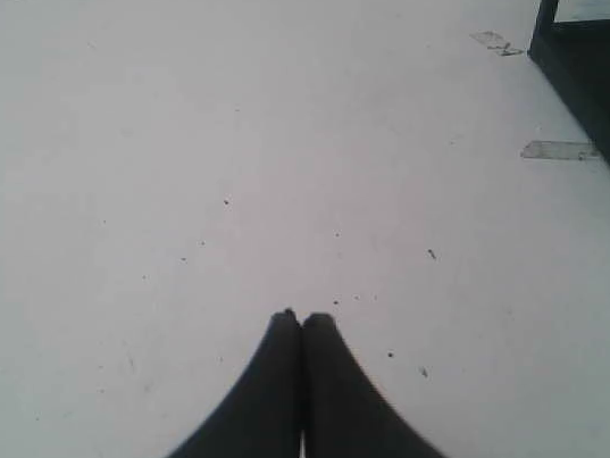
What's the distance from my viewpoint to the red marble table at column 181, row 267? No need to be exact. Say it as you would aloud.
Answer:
no red marble table in view
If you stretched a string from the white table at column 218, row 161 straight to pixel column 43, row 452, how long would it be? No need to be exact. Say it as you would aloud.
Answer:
twenty-three centimetres
